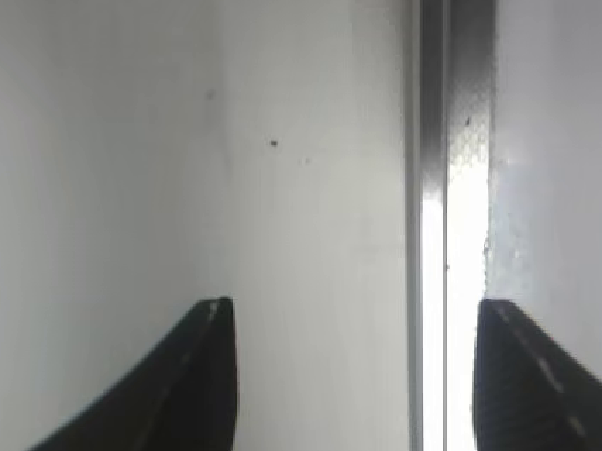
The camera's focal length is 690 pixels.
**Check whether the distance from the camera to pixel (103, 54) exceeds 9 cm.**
Yes.

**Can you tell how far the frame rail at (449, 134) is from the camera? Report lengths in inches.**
About 5.6 in.

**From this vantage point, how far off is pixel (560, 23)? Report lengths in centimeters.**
About 13.0 cm.

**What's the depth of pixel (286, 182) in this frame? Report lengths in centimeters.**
About 15.1 cm.

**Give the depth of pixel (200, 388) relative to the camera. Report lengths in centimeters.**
About 10.0 cm.

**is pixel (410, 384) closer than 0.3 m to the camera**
Yes.

